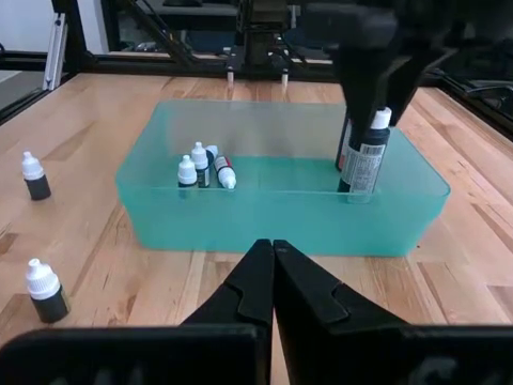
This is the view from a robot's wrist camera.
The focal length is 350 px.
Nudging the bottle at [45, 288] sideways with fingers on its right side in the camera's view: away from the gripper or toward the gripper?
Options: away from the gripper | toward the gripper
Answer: away from the gripper
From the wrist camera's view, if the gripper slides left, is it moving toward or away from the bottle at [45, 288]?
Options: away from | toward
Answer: toward
